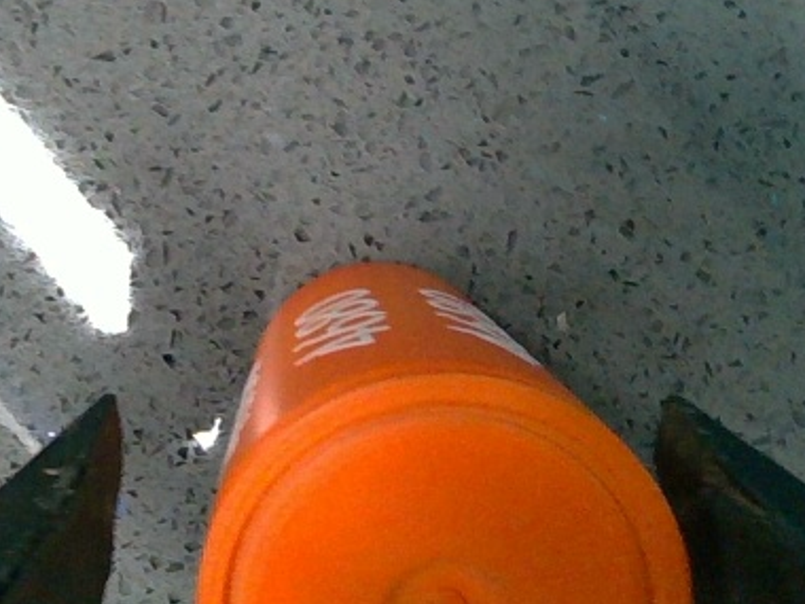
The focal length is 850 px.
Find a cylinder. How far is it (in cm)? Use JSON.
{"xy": [441, 547], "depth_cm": 7.4}
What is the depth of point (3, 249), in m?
0.151
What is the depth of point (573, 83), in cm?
14.9
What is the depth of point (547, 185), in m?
0.151
